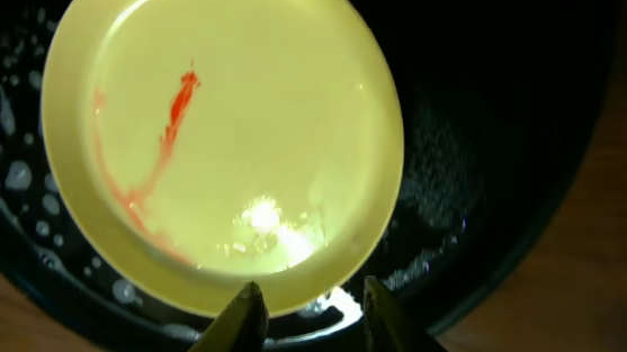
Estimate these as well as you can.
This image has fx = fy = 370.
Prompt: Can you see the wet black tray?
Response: Yes.

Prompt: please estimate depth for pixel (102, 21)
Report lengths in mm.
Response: 175 mm.

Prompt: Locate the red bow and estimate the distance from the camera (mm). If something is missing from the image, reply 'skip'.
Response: skip

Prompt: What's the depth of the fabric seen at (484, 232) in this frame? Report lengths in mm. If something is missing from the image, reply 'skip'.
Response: skip

